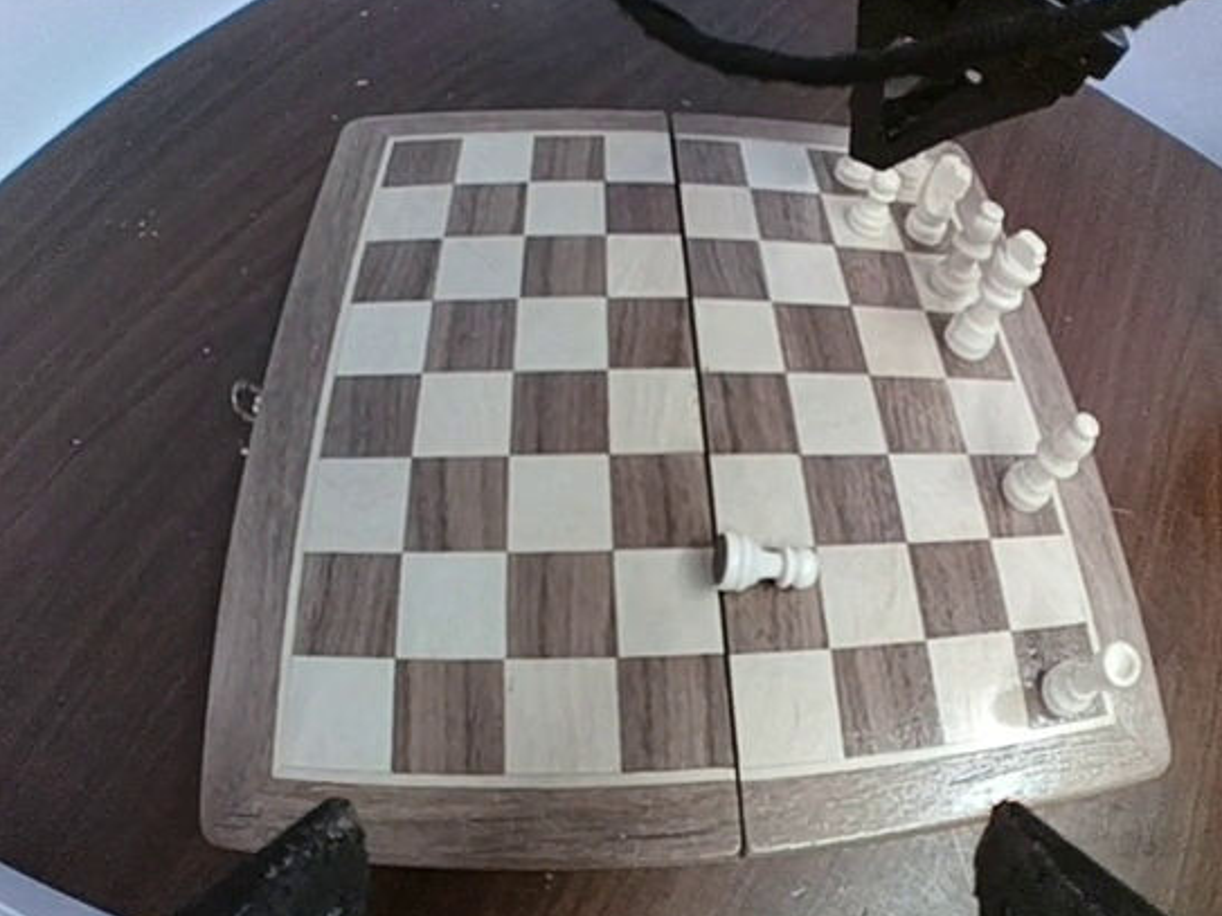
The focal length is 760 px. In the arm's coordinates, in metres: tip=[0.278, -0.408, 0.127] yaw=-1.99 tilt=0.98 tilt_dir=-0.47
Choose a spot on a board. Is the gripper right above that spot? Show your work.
Board: pixel (583, 343)
Spot straight below the gripper: (641, 867)
Offset right in the picture ~ -0.023 m
Offset up in the picture ~ 0.156 m
Picture right, in the arm's axes = (cos(yaw), sin(yaw)) = (cos(-1.99), sin(-1.99)) = (-0.407, -0.913)
Picture up, in the arm's axes = (-sin(yaw), cos(yaw)) = (0.913, -0.407)
Move = offset right * picture right + offset up * picture up = -0.023 * (-0.407, -0.913) + 0.156 * (0.913, -0.407) = (0.152, -0.042) m
New position = tip + move = (0.278, -0.408) + (0.152, -0.042) = (0.430, -0.450) m
Length of the move = sqrt(0.152**2 + (-0.042)**2) = 0.158 m
Lined up (within 0.02 m)? 0.158 >= 0.02, so no
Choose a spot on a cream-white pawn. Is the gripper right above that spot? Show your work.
Cream-white pawn: pixel (1029, 485)
Spot straight below the gripper: (641, 867)
Offset right in the picture ~ 0.120 m
Offset up in the picture ~ 0.108 m
Picture right, in the arm's axes = (cos(yaw), sin(yaw)) = (cos(-1.99), sin(-1.99)) = (-0.407, -0.913)
Picture up, in the arm's axes = (-sin(yaw), cos(yaw)) = (0.913, -0.407)
Move = offset right * picture right + offset up * picture up = 0.120 * (-0.407, -0.913) + 0.108 * (0.913, -0.407) = (0.050, -0.154) m
New position = tip + move = (0.278, -0.408) + (0.050, -0.154) = (0.328, -0.562) m
Length of the move = sqrt(0.050**2 + (-0.154)**2) = 0.162 m
Lined up (within 0.02 m)? 0.162 >= 0.02, so no
